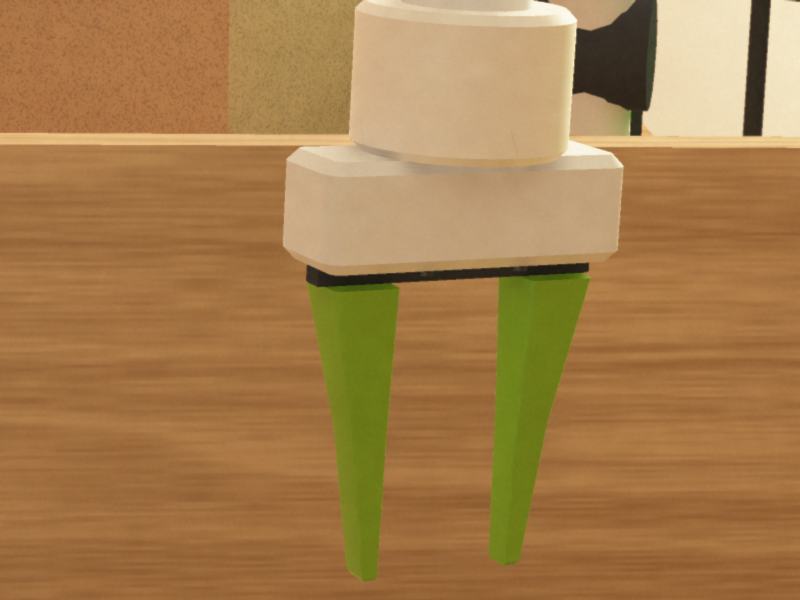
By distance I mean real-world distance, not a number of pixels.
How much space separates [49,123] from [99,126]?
33 millimetres

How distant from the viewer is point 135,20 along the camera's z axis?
130.4 cm

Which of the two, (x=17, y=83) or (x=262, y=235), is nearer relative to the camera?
(x=262, y=235)

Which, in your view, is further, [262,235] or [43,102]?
[43,102]

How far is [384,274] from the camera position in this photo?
0.824m

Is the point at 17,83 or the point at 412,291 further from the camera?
the point at 17,83

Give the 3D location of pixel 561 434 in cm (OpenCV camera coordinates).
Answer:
(6.4, 5.3, 103.9)

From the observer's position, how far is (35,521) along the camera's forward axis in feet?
3.365

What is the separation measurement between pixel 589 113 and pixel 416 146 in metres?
0.429

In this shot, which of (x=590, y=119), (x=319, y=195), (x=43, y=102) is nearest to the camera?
(x=319, y=195)

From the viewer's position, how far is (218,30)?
1.277 meters

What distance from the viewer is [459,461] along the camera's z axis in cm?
103.7

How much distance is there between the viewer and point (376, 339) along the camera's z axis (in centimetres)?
82.1

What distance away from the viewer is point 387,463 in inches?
40.72

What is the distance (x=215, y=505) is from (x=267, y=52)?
0.341m

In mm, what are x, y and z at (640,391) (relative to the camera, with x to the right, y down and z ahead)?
(95, 36, 1037)

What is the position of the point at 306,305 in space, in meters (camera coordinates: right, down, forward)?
(-0.036, 0.002, 1.013)

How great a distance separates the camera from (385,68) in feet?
2.630

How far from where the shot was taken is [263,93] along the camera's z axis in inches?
51.48

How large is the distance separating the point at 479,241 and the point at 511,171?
0.079ft

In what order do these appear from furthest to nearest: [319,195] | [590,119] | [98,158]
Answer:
[590,119]
[98,158]
[319,195]

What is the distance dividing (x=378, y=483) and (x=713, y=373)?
0.243m

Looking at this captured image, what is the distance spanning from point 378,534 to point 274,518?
0.656 ft
